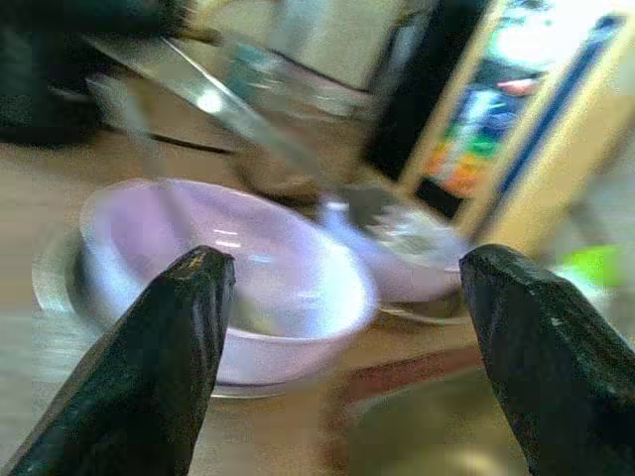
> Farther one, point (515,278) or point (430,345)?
point (430,345)
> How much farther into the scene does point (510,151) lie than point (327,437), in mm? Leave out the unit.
160
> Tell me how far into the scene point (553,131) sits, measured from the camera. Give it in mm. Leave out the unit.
338
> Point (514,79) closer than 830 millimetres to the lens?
Yes
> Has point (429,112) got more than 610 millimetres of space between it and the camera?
No
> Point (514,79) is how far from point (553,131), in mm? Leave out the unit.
64
